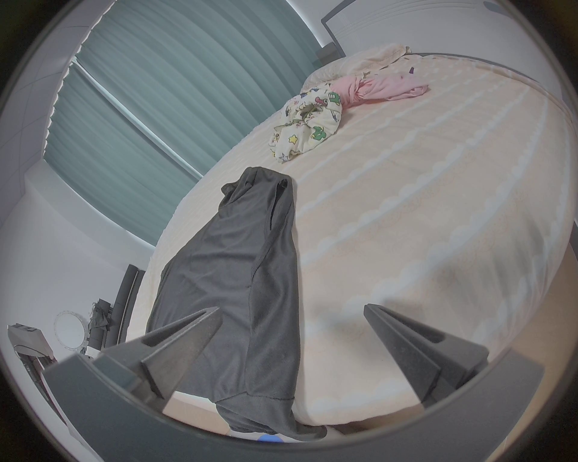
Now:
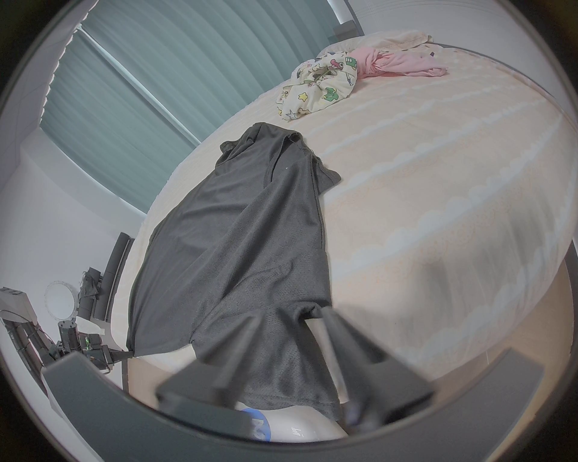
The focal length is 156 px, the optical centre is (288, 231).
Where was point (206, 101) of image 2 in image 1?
[204, 135]
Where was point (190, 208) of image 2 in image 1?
[199, 251]
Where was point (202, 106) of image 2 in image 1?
[200, 140]
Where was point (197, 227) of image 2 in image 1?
[207, 272]
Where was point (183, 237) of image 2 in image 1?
[194, 280]
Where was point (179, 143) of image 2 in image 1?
[181, 177]
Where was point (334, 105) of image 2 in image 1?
[322, 143]
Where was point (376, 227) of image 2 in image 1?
[362, 279]
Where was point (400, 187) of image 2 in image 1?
[384, 238]
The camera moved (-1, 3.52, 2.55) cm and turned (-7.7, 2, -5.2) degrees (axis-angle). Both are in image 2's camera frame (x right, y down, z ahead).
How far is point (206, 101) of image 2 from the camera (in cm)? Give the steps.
In image 1: (204, 135)
Lens distortion: too large to triangulate
Depth by eye ~ 111.1 cm
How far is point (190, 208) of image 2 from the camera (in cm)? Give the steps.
In image 1: (199, 251)
Lens distortion: too large to triangulate
Depth by eye ~ 34.0 cm
